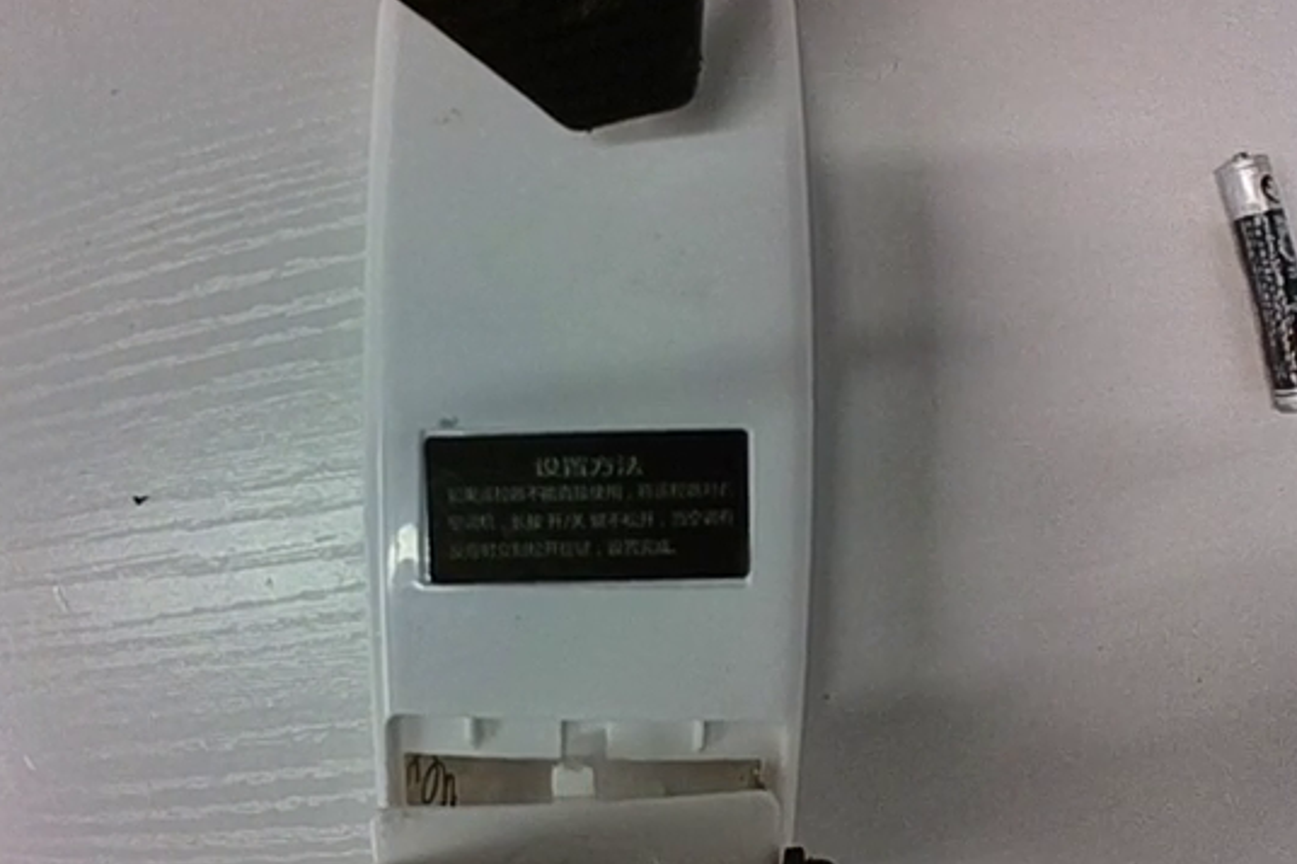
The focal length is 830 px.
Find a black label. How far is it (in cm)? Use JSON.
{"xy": [584, 507], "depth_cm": 9.4}
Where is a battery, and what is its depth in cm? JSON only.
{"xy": [1247, 180], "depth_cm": 9.6}
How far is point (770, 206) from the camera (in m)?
0.090
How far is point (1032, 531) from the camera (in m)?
0.109
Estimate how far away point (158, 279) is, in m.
0.113
